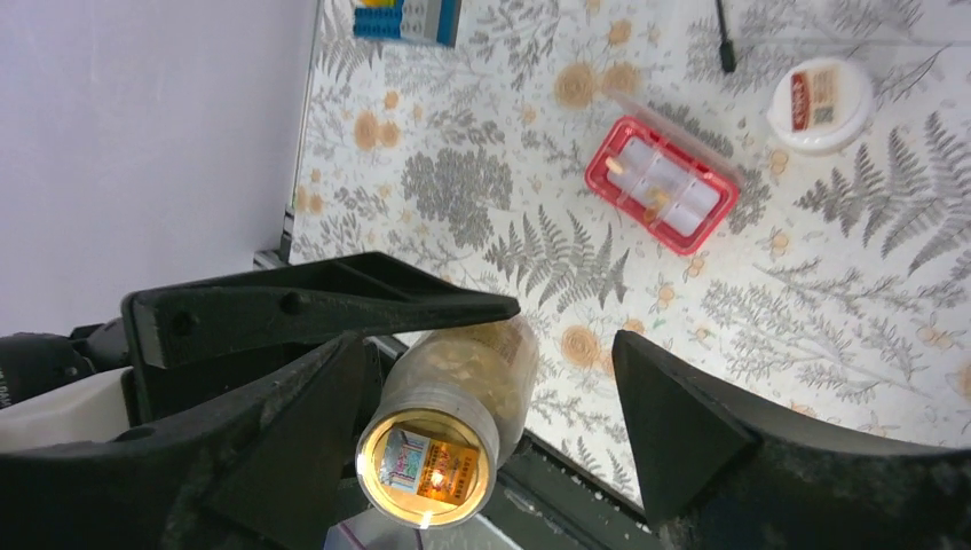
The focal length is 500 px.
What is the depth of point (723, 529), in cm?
8.1
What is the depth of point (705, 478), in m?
0.09
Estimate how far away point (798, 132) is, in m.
0.26
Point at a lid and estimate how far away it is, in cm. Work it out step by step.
Location: (820, 108)
Opposite edges: (778, 83), (864, 127)
Apparent span = √((864 − 778)² + (127 − 83)²) = 97 px
True span ≈ 5.3 cm
Distance from the camera = focal length × true span ÷ apparent span = 500 × 5.3 ÷ 97 = 27.3 cm
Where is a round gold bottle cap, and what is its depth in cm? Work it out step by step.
Location: (423, 461)
Opposite edges: (361, 483), (485, 452)
Apparent span = √((485 − 361)² + (483 − 452)²) = 128 px
True span ≈ 3.8 cm
Distance from the camera = focal length × true span ÷ apparent span = 500 × 3.8 ÷ 128 = 14.8 cm
